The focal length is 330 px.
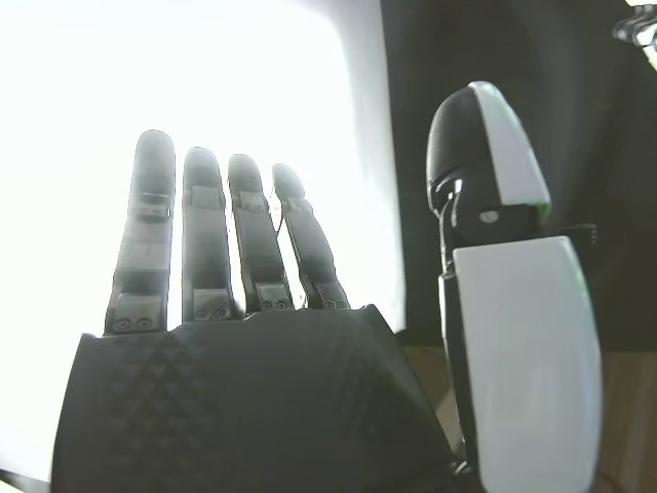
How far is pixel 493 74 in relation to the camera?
2.095ft
